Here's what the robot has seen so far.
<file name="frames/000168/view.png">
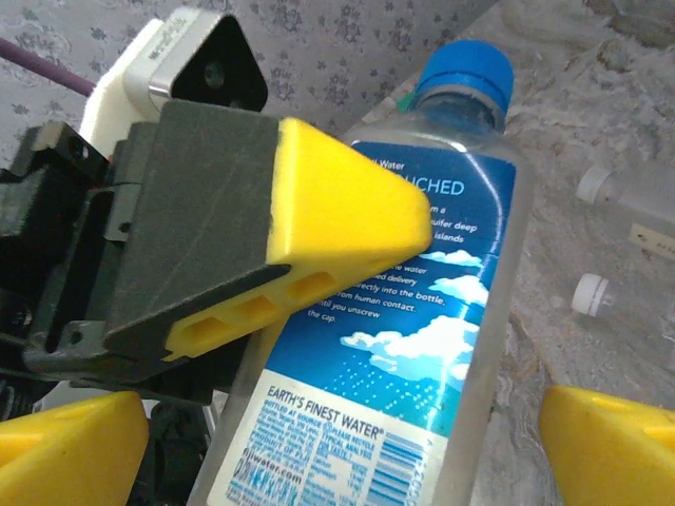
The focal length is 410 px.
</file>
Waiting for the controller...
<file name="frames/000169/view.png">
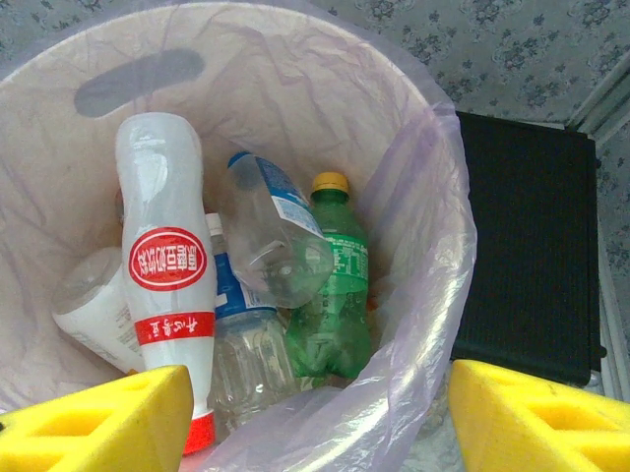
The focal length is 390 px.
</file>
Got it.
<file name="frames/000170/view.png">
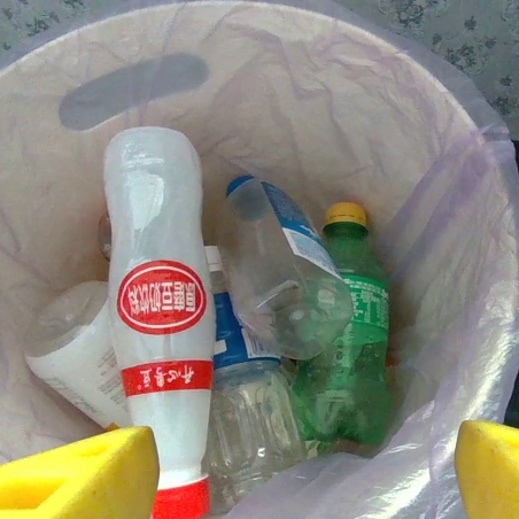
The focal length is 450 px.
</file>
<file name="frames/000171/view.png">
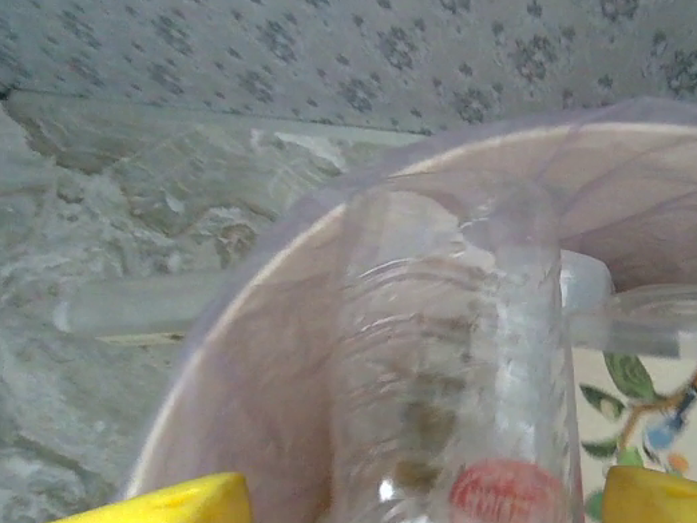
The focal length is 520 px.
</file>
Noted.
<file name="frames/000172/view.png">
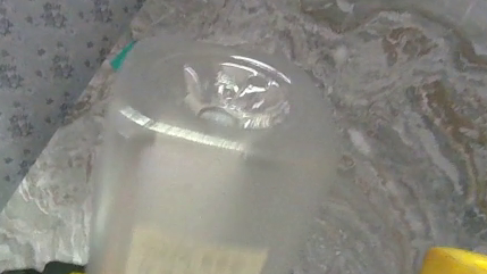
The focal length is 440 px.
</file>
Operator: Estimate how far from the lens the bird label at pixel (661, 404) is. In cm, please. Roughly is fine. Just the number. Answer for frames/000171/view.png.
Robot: 13
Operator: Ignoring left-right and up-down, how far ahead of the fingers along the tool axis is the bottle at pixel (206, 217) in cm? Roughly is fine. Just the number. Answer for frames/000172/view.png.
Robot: 2
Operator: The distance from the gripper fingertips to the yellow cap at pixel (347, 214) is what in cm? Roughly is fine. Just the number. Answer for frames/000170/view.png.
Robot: 24
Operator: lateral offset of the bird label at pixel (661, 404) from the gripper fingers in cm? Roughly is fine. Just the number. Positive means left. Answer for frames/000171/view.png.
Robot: -6
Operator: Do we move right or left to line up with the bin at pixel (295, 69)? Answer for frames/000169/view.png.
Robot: left
